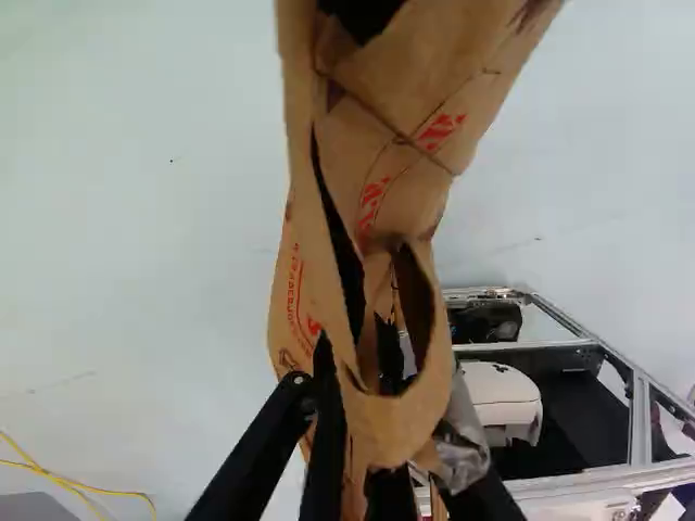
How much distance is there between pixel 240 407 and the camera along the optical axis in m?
0.968

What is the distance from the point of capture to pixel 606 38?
56.9 centimetres

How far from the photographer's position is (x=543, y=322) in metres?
0.796

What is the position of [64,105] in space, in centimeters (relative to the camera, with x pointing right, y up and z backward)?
(-72.4, 40.8, -60.8)

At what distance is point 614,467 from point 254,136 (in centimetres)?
86.6

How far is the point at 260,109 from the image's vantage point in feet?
2.035

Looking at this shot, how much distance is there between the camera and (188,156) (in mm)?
657

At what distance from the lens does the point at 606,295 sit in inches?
31.83

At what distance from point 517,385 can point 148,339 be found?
104.8 cm

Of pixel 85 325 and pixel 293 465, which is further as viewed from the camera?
pixel 293 465

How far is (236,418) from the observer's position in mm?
988

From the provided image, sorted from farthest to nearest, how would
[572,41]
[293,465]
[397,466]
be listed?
[293,465]
[572,41]
[397,466]

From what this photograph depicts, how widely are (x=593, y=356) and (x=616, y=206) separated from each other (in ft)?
1.595

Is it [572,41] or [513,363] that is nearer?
[513,363]

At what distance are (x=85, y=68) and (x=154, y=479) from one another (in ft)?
5.012

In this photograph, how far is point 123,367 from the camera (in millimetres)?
896

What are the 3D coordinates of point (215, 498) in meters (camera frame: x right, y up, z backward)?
(-0.044, -0.071, -0.078)

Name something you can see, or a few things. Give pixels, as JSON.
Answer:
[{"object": "looped paper handle", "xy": [404, 427]}]
